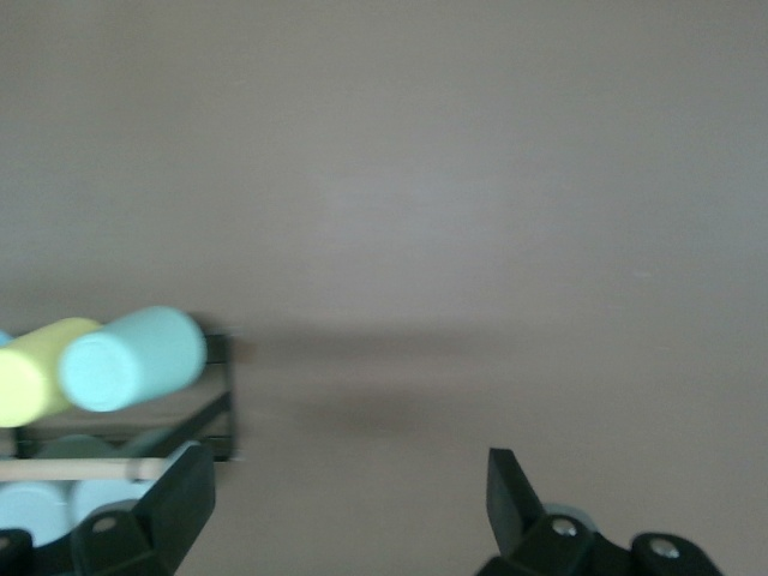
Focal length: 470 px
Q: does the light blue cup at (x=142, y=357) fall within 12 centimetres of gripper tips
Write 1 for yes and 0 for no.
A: 0
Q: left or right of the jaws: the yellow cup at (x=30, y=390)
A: Left for the yellow cup at (x=30, y=390).
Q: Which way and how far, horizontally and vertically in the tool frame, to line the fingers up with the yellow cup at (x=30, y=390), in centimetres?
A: Go 23.3 centimetres to the left and 2.7 centimetres down.
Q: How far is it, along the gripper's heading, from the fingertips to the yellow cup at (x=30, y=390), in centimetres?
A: Something like 15.3 centimetres.
